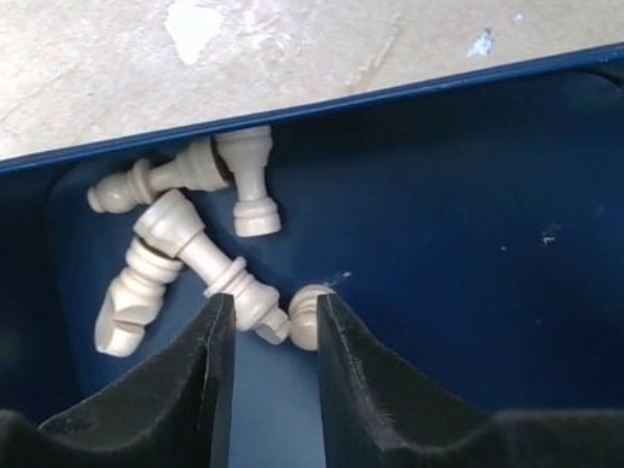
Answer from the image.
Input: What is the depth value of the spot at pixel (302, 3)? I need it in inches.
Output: 7.2
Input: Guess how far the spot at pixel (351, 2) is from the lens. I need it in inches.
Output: 7.1
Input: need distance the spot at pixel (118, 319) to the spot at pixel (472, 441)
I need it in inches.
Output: 6.3
